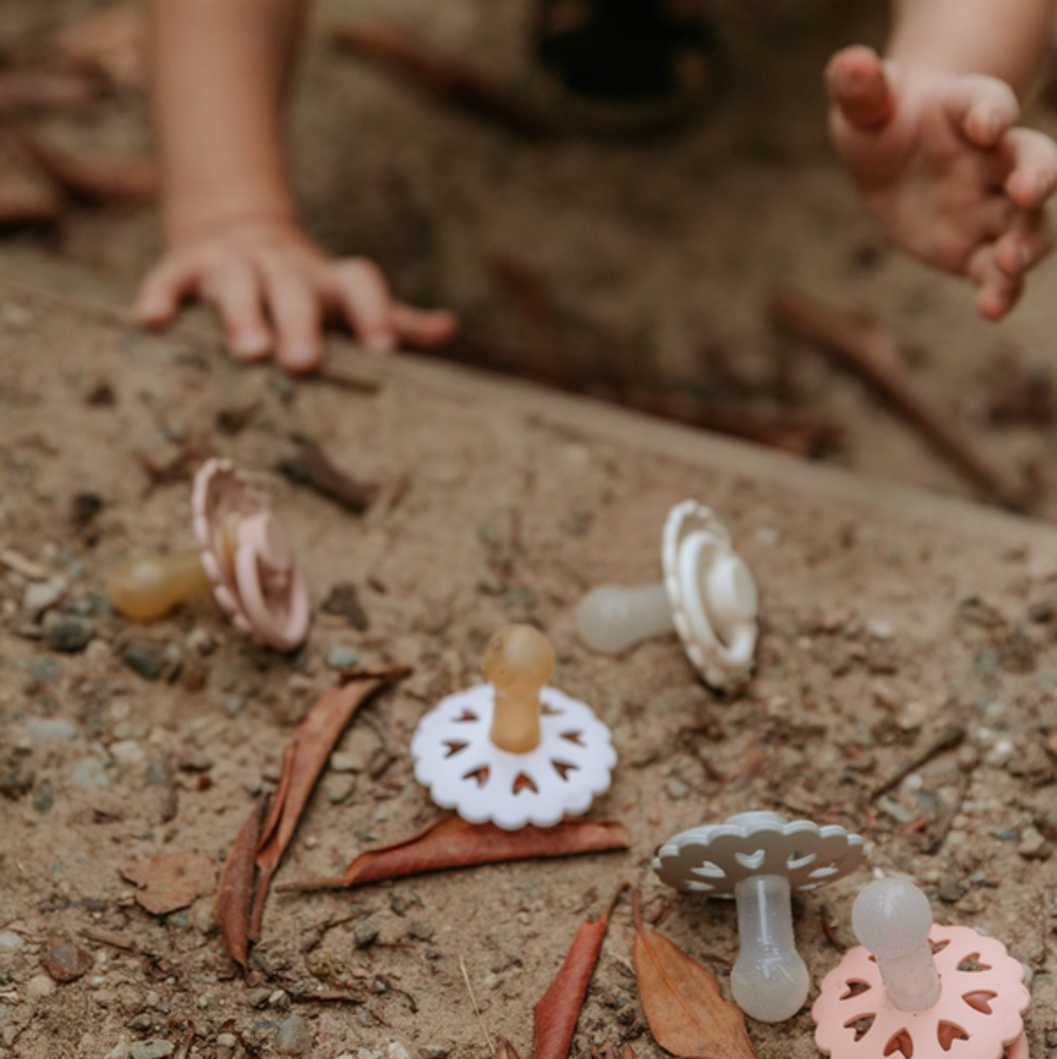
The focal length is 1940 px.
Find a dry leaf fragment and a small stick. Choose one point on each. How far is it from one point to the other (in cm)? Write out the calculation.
Dry leaf fragment: at (474, 848), depth ≈ 38.2 cm
Small stick: at (892, 383), depth ≈ 55.4 cm
Difference across the image ≈ 15.5 cm
Depth difference = 55.4 − 38.2 = 17.2 cm
Total distance = √(difference across the image² + depth difference²) = √(15.5² + 17.2²) = 23.2 cm
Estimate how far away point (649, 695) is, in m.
0.413
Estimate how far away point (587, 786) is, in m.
0.387
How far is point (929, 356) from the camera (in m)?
0.568
